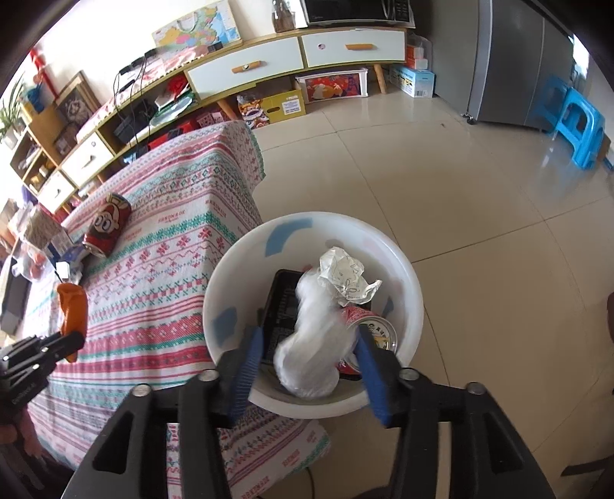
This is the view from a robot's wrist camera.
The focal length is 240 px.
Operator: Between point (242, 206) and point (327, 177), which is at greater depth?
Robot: Point (327, 177) is deeper.
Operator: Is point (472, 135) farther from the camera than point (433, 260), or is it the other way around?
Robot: The more distant is point (472, 135).
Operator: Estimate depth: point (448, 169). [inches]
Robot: About 24.6 in.
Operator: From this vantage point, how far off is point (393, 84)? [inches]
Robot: 38.2 in.
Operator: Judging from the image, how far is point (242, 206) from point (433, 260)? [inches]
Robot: Estimated: 17.2 in.
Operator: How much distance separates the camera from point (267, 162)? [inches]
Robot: Somewhere near 29.9 in.
